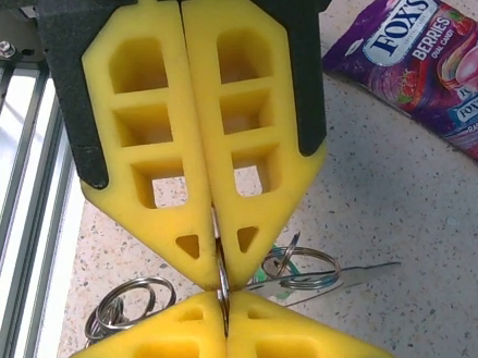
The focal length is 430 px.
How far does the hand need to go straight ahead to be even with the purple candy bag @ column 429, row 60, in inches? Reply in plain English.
Along the gripper's pointing direction, the purple candy bag @ column 429, row 60 lies ahead of the fingertips by 11.2 in.
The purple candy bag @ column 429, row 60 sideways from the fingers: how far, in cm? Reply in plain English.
The horizontal offset in the image from the tool tip to the purple candy bag @ column 429, row 60 is 17.1 cm to the right.
